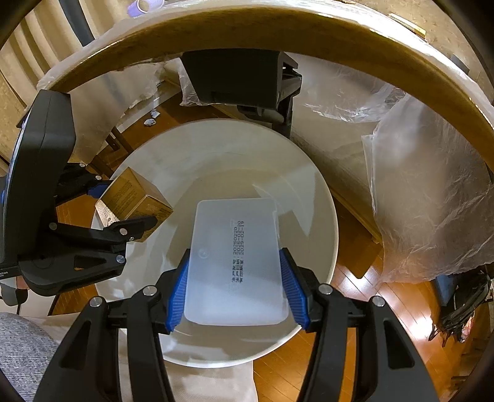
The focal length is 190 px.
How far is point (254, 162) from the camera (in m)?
0.214
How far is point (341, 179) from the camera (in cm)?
61.7
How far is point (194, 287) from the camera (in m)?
0.095
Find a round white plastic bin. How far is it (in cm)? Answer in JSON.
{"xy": [215, 158], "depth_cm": 22.9}
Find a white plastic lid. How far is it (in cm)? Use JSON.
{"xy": [234, 280], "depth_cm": 9.8}
